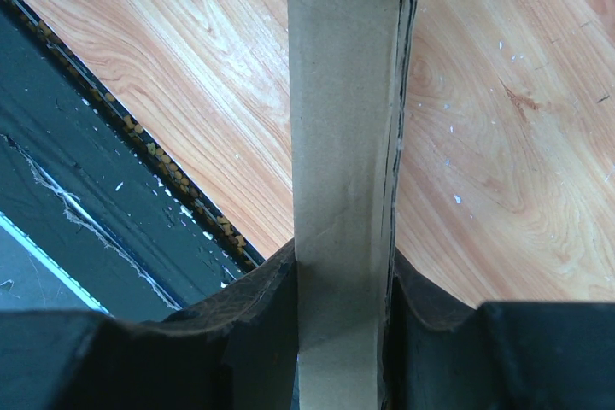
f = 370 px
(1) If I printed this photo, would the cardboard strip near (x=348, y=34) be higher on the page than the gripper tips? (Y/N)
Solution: Y
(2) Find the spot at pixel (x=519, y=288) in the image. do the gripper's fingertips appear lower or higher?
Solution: higher
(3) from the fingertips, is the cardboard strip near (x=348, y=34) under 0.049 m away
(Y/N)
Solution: N
